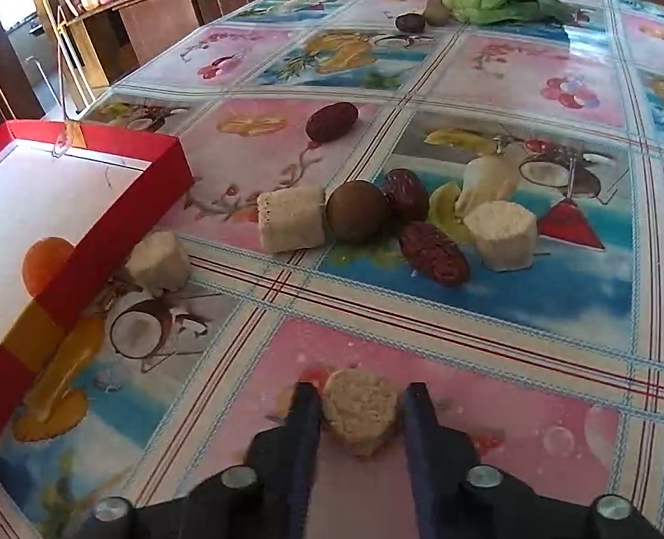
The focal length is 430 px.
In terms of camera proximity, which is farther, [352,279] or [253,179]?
[253,179]

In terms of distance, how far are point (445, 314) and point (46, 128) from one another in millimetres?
325

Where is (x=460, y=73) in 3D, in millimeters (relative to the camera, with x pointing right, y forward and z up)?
(85, 262, 134)

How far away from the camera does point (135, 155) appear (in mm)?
237

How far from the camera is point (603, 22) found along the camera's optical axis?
0.314 m

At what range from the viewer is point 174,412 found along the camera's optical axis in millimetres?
138

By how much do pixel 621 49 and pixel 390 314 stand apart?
33.4 cm

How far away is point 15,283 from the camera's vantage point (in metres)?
0.195

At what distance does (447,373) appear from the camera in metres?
0.130

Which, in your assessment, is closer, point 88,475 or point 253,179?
point 88,475

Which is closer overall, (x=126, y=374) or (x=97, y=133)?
(x=126, y=374)

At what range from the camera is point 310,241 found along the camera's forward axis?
0.551 feet

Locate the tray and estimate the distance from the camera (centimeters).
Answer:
(38,325), 15.4 centimeters

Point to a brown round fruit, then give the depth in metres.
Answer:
(356,218), 0.163 metres

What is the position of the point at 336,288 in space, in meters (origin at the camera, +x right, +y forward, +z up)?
(0.002, 0.162, -0.007)

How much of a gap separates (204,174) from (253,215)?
5.6 centimetres

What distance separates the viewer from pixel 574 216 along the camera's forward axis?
0.163m

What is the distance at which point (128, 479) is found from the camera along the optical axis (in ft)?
0.404

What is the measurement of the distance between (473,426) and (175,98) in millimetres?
326
